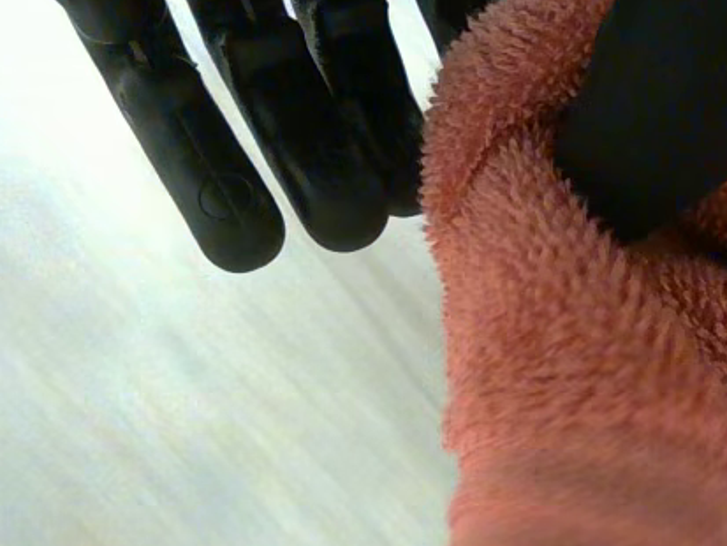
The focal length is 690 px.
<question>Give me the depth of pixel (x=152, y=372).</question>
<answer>Approximately 50.6 centimeters</answer>
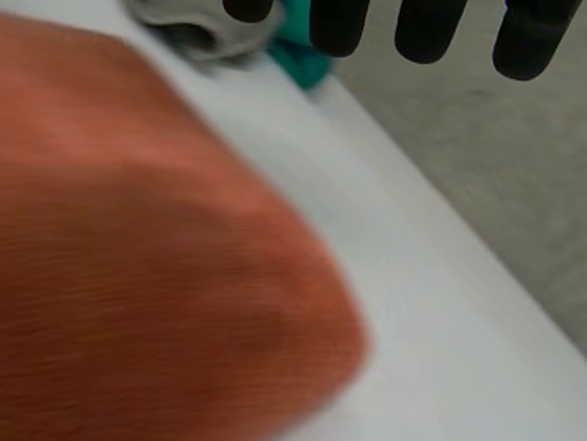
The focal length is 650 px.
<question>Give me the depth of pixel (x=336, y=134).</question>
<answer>Approximately 61.9 centimeters</answer>
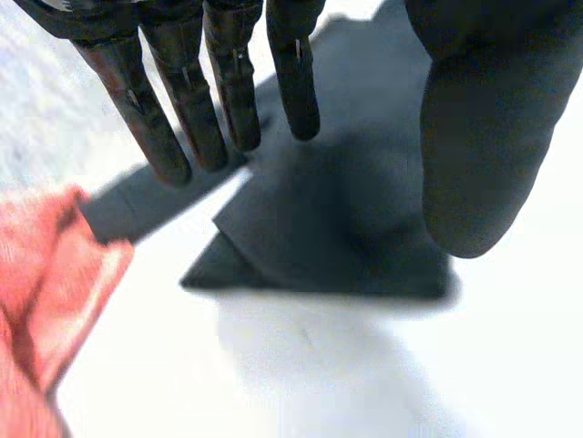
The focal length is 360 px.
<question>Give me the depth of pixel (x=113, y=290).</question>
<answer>Approximately 23.4 centimeters</answer>
